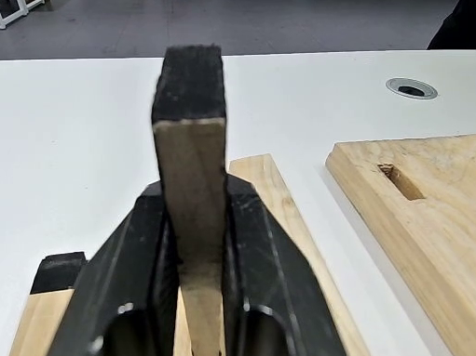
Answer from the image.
I need the length of the short crossbar at (190, 155). Answer in m. Roughly is fine. Tell me briefly.
=> 0.09 meters.
How far does the short crossbar at (190, 155) lie from the point of view of this shot in m? Roughly is fine. Tell me briefly.
=> About 0.06 meters from the camera.
